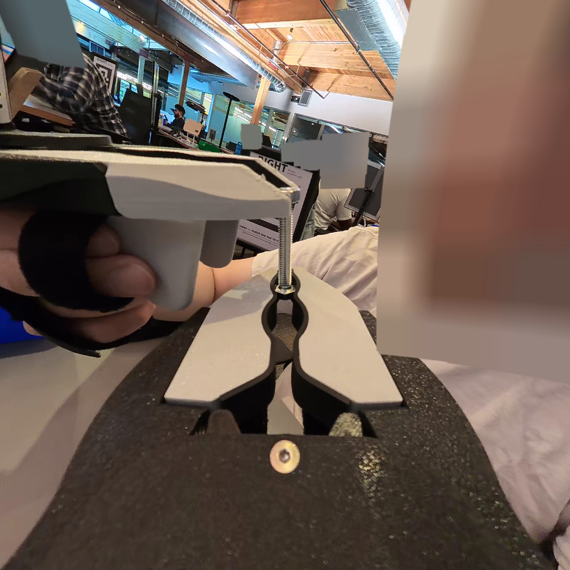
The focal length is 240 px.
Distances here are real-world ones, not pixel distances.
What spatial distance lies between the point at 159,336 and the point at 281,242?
34.5cm

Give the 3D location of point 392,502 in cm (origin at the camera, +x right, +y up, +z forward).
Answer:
(1.9, -3.9, 4.3)

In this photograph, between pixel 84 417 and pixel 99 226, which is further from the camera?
pixel 84 417

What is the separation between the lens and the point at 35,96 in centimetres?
140.3

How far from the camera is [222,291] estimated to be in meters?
0.400

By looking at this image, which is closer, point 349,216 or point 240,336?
point 240,336

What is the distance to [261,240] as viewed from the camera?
80.8 centimetres

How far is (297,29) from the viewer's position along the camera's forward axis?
176.87 inches

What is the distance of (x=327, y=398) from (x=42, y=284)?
3.91 inches

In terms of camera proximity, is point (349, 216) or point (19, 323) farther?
point (349, 216)

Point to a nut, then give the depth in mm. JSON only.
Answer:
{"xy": [285, 289], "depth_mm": 111}

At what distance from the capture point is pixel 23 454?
0.210 metres

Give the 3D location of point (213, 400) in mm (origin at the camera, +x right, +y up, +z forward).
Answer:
(-19, -30, 63)

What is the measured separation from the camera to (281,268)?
10.6cm

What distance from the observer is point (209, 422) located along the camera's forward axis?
0.191 ft

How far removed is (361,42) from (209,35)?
3.264 meters

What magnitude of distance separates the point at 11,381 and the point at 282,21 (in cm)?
551.0

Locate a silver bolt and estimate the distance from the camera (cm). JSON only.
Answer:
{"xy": [285, 245], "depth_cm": 10.1}

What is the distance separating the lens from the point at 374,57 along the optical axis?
13.314 ft
